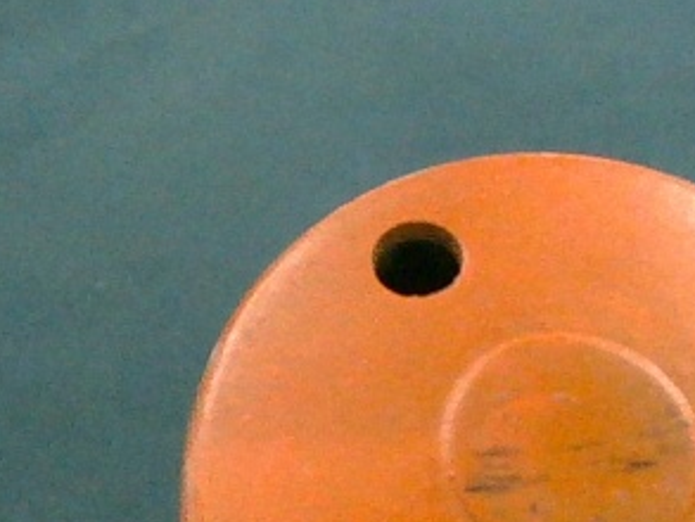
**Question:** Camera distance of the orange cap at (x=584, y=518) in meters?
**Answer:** about 0.063 m

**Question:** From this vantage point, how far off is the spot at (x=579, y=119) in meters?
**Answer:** about 0.588 m

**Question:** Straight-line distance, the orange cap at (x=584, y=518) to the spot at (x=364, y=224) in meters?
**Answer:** about 0.026 m

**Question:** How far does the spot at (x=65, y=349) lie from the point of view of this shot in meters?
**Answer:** about 0.415 m

